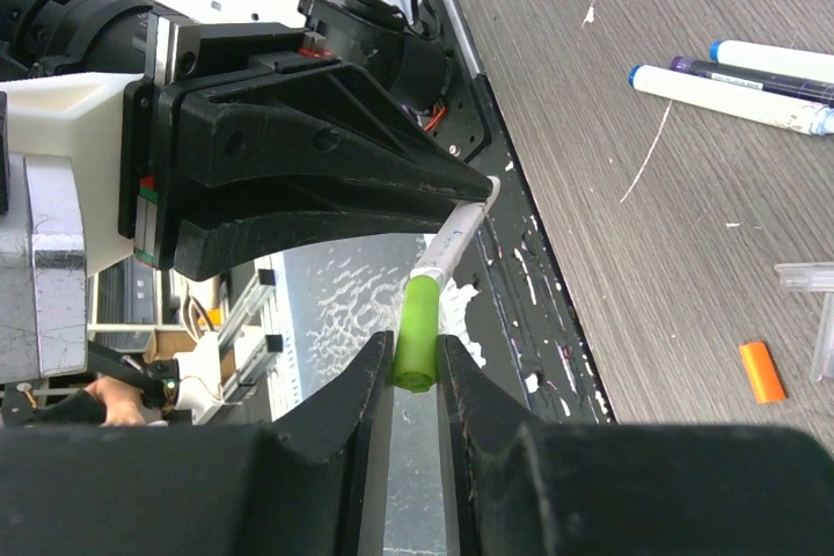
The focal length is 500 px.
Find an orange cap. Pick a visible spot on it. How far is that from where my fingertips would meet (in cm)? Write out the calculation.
Where the fingertips would meet: at (413, 345), depth ≈ 14.9 cm
Orange cap: at (759, 365), depth ≈ 25.4 cm
Forward = object depth − fingertip depth = 25.4 − 14.9 = 10.5 cm
Right of the fingertips ≈ 17.5 cm
Down from the fingertips ≈ 2.4 cm
Distance = √(forward² + right² + down²) = √(10.5² + 17.5² + 2.4²) = 20.5 cm
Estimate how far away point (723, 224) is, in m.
0.280
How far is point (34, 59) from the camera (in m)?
0.162
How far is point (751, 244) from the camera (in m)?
0.268
